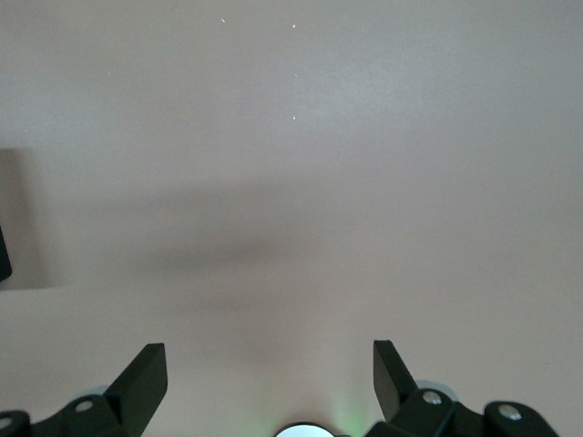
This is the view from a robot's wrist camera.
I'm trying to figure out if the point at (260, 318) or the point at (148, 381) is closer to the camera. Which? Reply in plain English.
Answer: The point at (148, 381) is nearer the lens.
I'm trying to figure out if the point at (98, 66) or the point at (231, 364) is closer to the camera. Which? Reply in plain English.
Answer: The point at (98, 66) is nearer the lens.
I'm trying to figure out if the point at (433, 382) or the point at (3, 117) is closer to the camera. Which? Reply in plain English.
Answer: The point at (3, 117) is nearer the lens.
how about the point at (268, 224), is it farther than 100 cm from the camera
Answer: no
